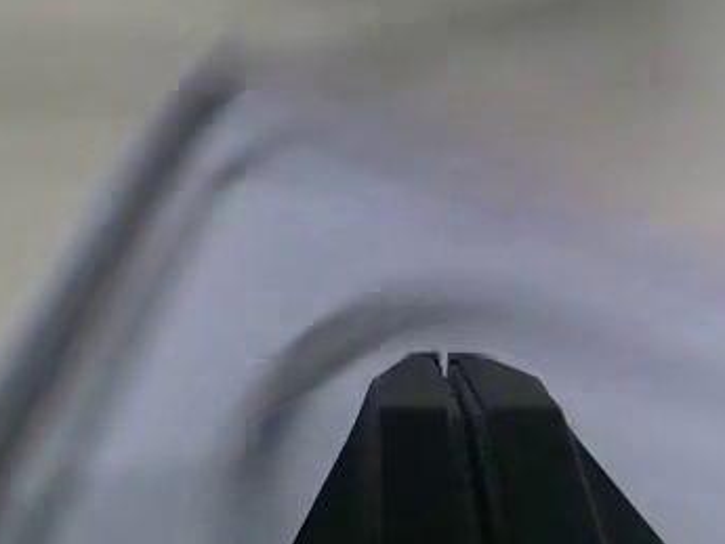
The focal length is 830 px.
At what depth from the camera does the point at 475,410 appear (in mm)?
75

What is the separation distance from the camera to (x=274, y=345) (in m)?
0.110

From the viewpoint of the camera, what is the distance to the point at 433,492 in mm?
65

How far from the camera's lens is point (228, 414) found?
0.104m

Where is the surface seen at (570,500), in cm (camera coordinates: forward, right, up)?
(6.5, 1.7, -1.8)

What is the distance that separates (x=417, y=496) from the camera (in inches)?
2.56

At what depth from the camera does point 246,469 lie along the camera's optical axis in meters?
0.101

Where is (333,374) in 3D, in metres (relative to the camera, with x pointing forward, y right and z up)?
(0.109, -0.004, -0.014)

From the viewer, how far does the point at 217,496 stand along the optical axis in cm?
9.9

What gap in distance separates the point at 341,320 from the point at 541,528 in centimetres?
5.5

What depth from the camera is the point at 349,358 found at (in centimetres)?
11.1

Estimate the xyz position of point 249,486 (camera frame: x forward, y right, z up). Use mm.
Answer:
(99, -14, -26)

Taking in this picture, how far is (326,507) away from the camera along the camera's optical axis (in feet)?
0.223
